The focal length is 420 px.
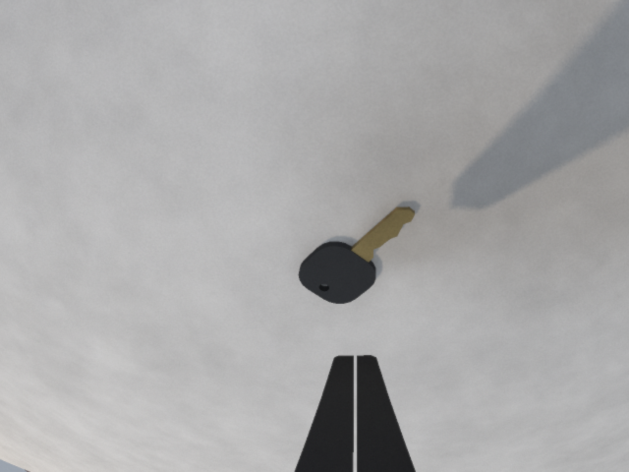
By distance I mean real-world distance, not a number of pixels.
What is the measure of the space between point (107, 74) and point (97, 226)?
6.7cm

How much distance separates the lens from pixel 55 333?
21.7cm

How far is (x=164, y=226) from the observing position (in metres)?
0.156

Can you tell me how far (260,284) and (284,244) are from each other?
24 millimetres

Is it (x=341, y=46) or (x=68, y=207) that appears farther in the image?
(x=68, y=207)

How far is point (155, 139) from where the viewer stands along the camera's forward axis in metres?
0.133

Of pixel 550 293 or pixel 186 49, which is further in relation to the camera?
pixel 550 293

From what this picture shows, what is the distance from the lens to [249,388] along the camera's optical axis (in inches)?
8.64

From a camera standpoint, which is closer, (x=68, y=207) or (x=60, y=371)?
(x=68, y=207)

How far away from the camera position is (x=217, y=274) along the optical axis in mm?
168

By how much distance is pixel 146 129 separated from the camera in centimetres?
13.1

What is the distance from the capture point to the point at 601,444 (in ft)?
0.808

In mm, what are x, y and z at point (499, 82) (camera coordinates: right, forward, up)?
(54, 108, 45)

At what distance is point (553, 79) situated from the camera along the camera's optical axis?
105 mm

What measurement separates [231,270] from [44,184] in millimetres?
89

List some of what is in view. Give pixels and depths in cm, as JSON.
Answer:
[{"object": "key", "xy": [350, 262], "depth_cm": 15.2}]

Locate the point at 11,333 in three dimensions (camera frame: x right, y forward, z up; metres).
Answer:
(-0.208, 0.229, -0.066)

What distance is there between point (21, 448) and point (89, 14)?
0.586 m
